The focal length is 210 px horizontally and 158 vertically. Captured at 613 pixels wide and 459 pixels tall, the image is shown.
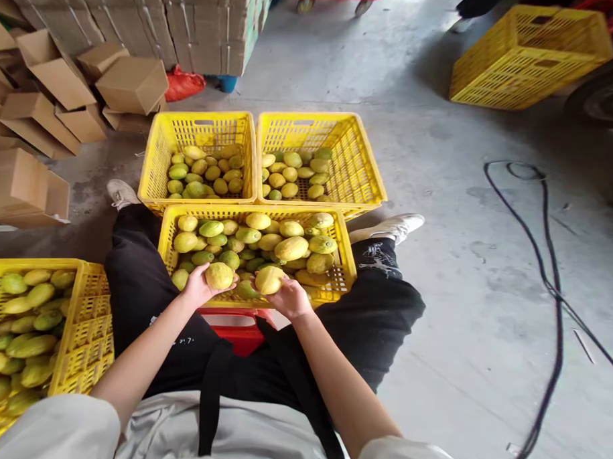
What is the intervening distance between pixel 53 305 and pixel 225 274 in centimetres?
60.7

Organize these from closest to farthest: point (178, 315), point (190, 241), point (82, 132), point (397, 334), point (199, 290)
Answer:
point (178, 315) < point (199, 290) < point (397, 334) < point (190, 241) < point (82, 132)

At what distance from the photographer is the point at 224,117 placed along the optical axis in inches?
27.56

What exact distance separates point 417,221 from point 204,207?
0.749 meters

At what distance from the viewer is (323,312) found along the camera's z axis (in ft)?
1.541

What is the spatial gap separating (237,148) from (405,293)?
782 millimetres

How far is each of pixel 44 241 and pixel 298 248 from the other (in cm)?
101.4

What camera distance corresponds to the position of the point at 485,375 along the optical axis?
936mm

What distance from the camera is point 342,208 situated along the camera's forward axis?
26.68 inches

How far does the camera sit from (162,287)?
350 millimetres

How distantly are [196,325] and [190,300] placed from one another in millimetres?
69

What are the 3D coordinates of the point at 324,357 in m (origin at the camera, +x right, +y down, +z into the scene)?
(0.024, 0.266, 0.362)

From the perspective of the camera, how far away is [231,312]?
0.586 meters

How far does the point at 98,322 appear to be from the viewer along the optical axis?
407 mm

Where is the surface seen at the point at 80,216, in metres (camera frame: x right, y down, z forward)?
(-0.904, -0.077, 0.583)

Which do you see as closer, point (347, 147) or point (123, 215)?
point (123, 215)

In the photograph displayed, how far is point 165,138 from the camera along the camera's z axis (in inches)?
26.72

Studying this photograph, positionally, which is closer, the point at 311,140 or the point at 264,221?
the point at 264,221

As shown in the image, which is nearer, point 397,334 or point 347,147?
point 397,334

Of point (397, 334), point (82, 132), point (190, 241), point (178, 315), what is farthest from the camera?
point (82, 132)

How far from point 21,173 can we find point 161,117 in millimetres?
538

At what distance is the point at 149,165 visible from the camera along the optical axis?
536 millimetres

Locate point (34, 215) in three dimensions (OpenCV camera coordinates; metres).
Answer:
(-0.945, -0.075, 0.437)
